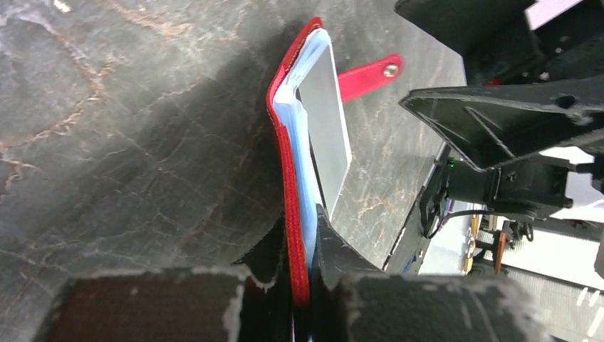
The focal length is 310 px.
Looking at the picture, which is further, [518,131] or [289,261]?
[518,131]

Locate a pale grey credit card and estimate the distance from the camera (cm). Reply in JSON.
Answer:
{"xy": [324, 121], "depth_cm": 16.6}

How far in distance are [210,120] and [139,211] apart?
47mm

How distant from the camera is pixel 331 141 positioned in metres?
0.18

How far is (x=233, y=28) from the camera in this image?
136 millimetres

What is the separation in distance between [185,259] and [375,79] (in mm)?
193

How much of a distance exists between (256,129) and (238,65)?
0.104 ft

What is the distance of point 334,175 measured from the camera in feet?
0.62

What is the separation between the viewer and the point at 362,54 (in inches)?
9.20

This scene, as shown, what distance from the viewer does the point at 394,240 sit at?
1.163 ft

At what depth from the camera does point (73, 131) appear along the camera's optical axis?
0.309 ft

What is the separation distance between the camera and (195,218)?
13.4cm

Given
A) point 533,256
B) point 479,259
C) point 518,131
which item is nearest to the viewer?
point 518,131

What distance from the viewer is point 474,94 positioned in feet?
0.55

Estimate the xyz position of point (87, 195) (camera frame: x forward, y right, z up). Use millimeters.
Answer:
(100, -72, -8)

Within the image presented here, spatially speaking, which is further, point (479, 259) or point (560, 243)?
point (560, 243)

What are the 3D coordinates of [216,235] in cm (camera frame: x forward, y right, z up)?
(14.5, -4.3, -3.0)

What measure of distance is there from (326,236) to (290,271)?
2.6 cm
